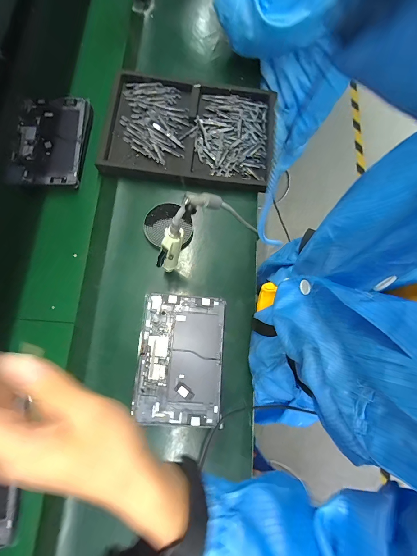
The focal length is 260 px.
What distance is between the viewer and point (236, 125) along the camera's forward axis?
68.9cm

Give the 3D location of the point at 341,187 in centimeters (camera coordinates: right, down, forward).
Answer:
(78.7, -53.7, 156.2)

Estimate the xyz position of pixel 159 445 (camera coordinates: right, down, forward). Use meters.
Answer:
(-0.097, 0.331, 0.518)

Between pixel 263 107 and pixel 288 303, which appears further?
pixel 263 107

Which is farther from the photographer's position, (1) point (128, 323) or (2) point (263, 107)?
(2) point (263, 107)

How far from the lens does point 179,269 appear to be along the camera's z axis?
2.037 feet

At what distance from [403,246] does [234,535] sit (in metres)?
0.258

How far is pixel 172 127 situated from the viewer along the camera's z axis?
2.263ft

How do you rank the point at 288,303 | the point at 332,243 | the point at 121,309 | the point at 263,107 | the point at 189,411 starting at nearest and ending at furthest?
the point at 332,243 < the point at 288,303 < the point at 189,411 < the point at 121,309 < the point at 263,107

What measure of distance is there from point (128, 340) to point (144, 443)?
41.9 cm

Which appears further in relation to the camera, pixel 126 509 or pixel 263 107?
pixel 263 107

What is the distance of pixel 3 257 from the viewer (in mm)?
678

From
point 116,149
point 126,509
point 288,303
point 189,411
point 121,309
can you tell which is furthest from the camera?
point 116,149

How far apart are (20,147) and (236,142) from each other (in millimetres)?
535

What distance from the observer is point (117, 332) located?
567 mm

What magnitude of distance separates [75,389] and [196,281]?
453 millimetres

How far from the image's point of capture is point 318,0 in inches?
22.11

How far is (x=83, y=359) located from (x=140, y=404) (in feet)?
0.474

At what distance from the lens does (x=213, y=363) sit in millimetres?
548

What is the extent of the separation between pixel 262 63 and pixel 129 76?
37.6cm

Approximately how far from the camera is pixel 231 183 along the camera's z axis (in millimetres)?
643

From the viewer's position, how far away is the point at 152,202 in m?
0.652

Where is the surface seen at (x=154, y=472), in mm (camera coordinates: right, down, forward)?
(-35, 125, 169)
